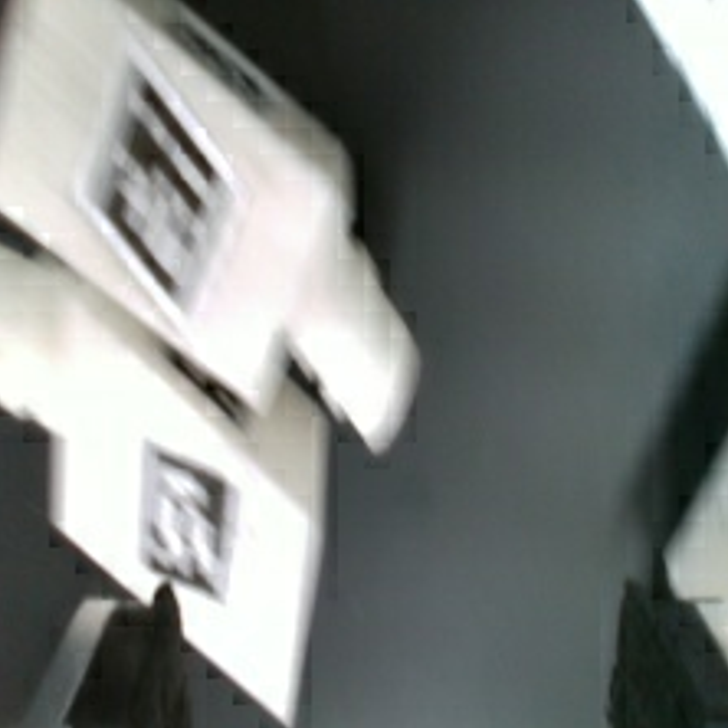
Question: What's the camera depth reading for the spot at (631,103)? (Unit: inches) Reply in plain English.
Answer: 6 in from the camera.

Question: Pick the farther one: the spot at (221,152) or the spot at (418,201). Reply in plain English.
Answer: The spot at (418,201) is the farther one.

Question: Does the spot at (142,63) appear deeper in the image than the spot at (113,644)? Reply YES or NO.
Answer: YES.

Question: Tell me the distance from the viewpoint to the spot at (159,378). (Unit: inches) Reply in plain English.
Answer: The camera is 5 in from the spot at (159,378).

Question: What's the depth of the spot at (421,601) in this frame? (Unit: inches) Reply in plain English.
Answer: 7 in.

